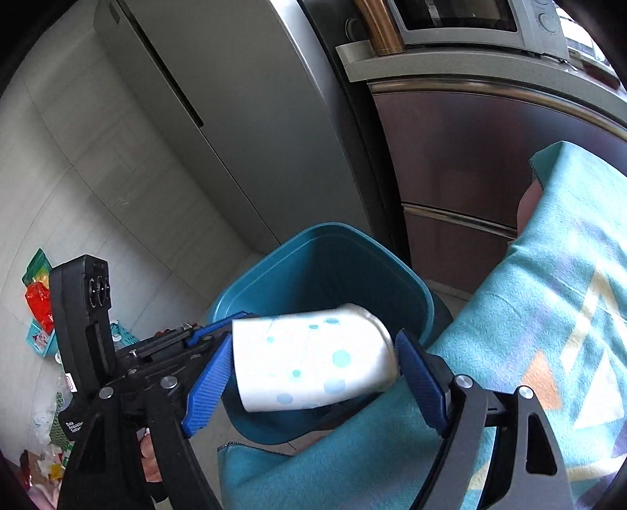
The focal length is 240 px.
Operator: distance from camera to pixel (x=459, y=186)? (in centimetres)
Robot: Somewhere near 42.5 cm.
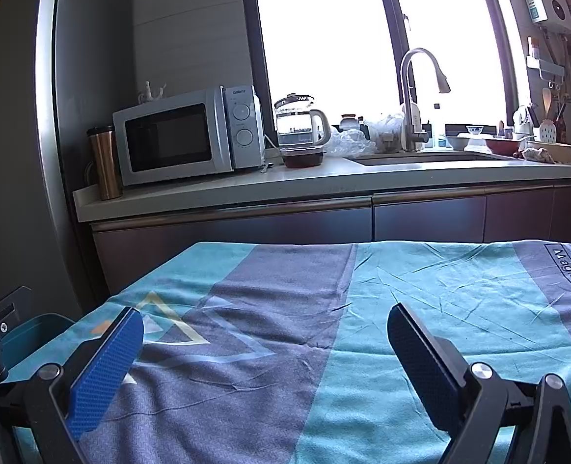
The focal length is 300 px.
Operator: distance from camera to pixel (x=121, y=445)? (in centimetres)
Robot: Somewhere near 15.1 cm.
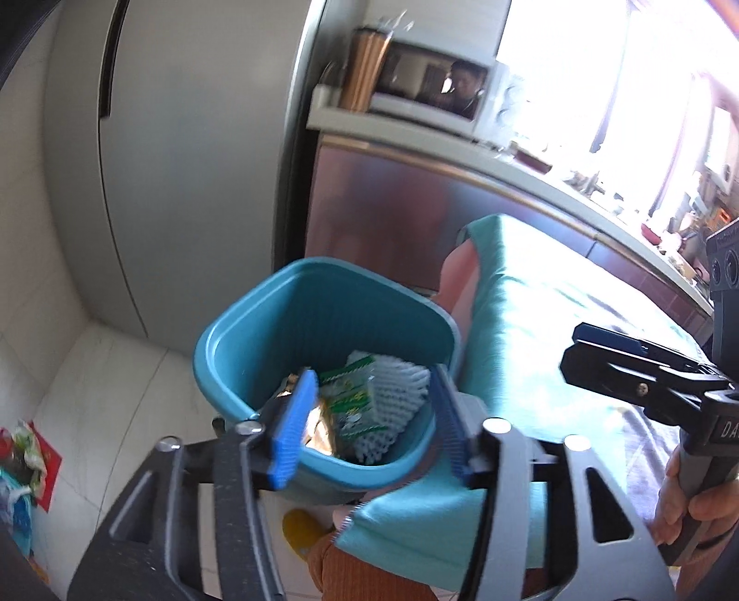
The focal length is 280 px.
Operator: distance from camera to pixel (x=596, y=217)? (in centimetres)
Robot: Somewhere near 53.0 cm.
